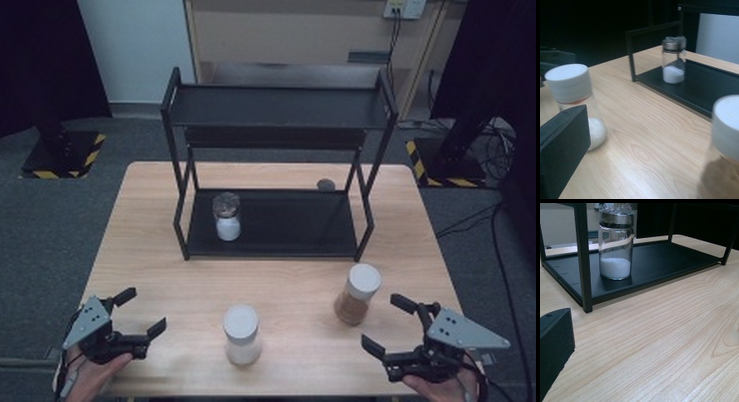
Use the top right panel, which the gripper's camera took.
the jar at pixel x=733, y=153 z-depth ... 0.152 m.
camera range to the surface at x=580, y=10 ... 1.000 m.
the surface at x=674, y=47 distance from lens ... 0.457 m.
closer: the surface at x=672, y=138 or the surface at x=565, y=172 ... The surface at x=565, y=172.
